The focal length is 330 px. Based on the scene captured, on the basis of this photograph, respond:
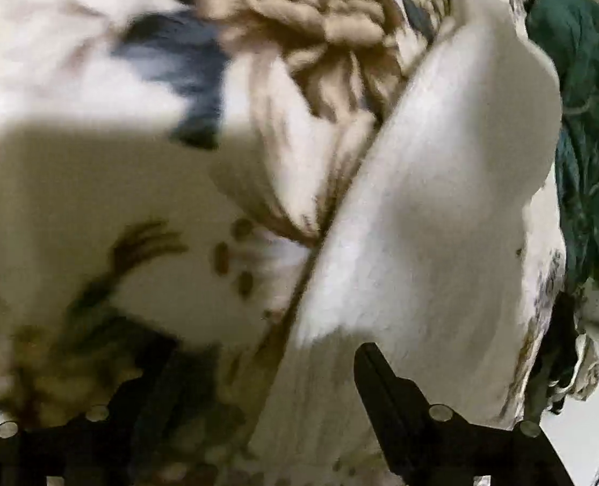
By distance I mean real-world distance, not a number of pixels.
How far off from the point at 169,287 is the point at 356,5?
183 millimetres

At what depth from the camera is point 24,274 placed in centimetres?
8.0

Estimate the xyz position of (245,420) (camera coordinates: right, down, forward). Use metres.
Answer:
(-0.023, 0.080, 0.133)

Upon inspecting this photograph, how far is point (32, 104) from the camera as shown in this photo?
0.248ft

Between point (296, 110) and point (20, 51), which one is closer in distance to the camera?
point (20, 51)

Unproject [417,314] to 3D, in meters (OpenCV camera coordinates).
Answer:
(0.074, 0.043, 0.193)

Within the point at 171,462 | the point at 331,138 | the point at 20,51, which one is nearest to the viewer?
the point at 20,51

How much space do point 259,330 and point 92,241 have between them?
0.248ft

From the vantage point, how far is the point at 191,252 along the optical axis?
116mm

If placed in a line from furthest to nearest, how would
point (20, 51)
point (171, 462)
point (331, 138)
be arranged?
1. point (331, 138)
2. point (171, 462)
3. point (20, 51)

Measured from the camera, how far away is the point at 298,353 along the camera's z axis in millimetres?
146

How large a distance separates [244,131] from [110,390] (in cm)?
11.2

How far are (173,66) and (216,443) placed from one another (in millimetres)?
159

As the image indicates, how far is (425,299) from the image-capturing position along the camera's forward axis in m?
0.197

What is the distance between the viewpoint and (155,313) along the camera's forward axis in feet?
0.357

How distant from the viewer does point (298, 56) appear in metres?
0.137

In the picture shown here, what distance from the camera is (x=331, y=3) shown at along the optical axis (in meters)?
0.147

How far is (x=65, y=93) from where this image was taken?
0.270ft

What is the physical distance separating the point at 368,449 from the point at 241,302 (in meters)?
0.143

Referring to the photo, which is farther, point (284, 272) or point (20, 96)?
point (284, 272)

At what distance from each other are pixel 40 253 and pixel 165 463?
0.332 ft

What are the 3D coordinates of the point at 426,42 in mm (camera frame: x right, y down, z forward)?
(99, -150, 203)

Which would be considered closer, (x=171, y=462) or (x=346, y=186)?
(x=171, y=462)
